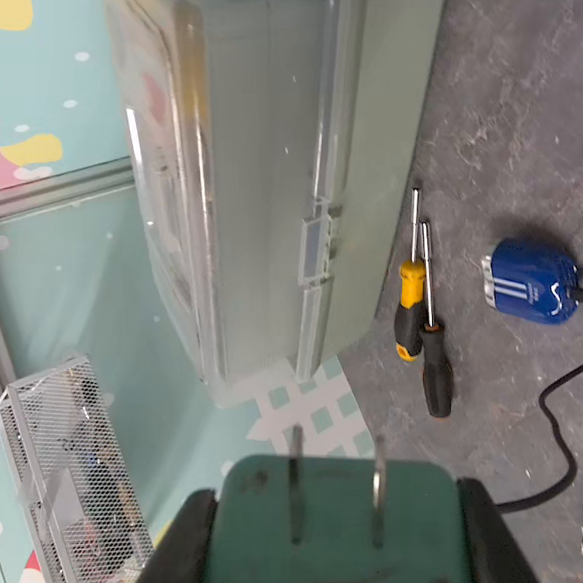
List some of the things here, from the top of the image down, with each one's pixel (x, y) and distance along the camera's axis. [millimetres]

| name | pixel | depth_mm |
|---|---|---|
| blue cylindrical device | [533, 281] | 366 |
| yellow screwdriver | [408, 325] | 528 |
| black screwdriver | [438, 371] | 520 |

